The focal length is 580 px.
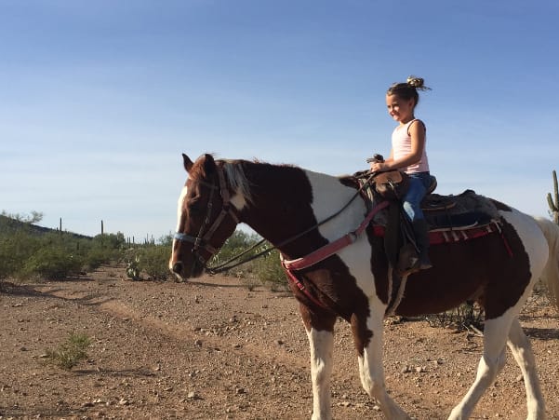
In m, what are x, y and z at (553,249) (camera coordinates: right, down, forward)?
(2.44, 0.35, 5.17)

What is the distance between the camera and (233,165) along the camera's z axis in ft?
13.0

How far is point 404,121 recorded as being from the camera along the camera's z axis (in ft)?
14.3

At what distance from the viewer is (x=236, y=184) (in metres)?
3.89

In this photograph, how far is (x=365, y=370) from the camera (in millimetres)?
3755

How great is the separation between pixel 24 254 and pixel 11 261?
7.95 feet

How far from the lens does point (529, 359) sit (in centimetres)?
487

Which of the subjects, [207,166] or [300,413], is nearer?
[207,166]

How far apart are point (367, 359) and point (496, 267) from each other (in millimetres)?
1387

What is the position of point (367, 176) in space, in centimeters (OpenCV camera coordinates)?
(64, -24, 421)

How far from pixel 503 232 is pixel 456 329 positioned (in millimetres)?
5767

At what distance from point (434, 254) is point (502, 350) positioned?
953 mm

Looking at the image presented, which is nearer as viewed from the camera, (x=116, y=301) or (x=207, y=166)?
(x=207, y=166)

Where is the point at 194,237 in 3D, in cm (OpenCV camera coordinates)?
(-55, 18, 376)

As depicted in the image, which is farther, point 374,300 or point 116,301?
point 116,301

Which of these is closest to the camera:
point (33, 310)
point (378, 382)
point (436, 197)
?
point (378, 382)

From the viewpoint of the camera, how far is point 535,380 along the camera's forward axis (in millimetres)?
4792

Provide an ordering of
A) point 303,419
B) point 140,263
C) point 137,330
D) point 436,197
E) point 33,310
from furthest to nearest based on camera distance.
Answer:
point 140,263
point 33,310
point 137,330
point 303,419
point 436,197

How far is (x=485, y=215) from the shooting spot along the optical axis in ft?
14.5

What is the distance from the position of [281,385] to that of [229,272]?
17.4 meters

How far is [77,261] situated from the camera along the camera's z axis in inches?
959

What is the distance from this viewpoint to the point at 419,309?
426 centimetres

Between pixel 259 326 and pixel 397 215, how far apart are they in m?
7.30
